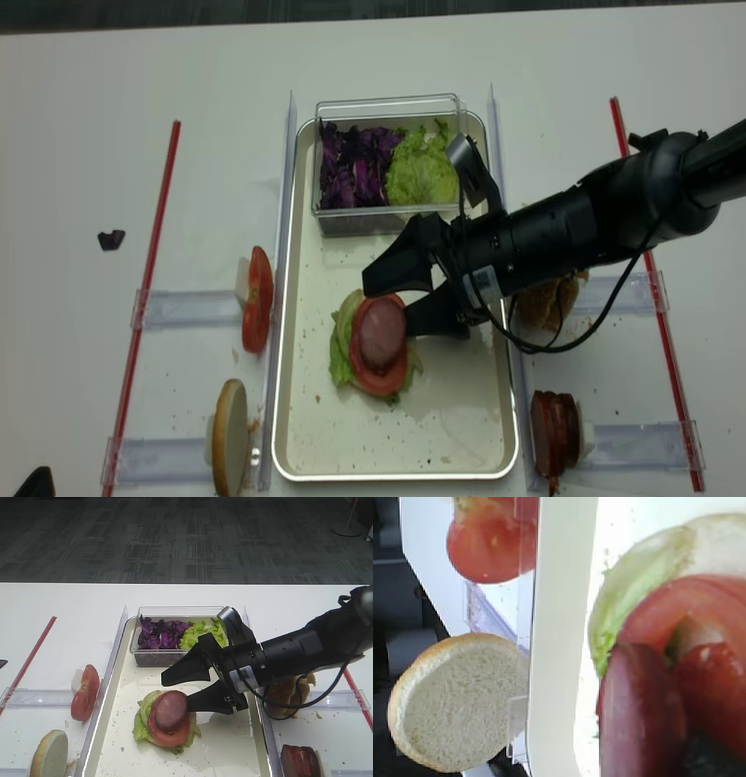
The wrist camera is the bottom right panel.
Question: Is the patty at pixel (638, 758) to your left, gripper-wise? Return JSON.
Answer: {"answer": false}

